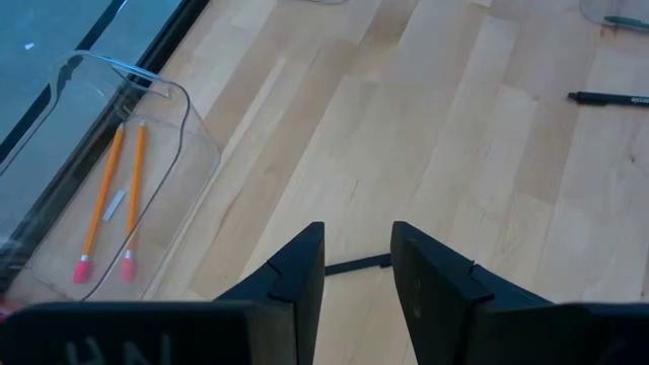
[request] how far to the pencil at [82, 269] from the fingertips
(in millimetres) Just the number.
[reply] 390
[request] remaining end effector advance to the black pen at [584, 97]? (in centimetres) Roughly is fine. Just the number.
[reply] 30
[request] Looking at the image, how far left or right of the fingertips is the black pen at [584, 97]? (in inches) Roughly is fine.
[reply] right 12
